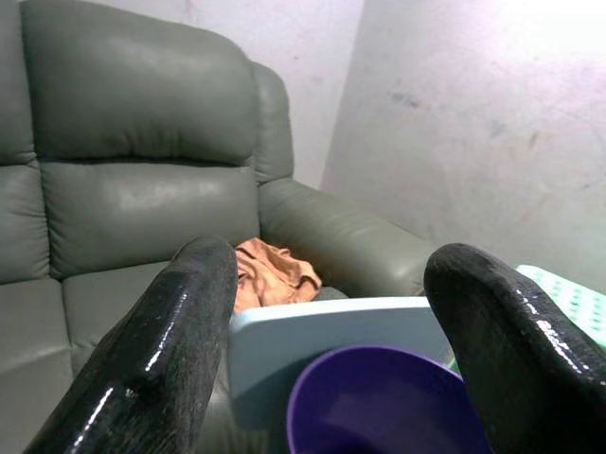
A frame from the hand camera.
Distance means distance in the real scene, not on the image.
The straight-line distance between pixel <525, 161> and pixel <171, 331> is 1208 millimeters.
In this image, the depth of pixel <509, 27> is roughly 1078 millimeters.
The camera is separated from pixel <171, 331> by 62 millimeters.
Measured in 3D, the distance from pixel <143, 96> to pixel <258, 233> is 470 millimeters.
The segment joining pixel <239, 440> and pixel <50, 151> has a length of 728 millimeters.
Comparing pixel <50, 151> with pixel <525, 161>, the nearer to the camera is pixel <50, 151>.
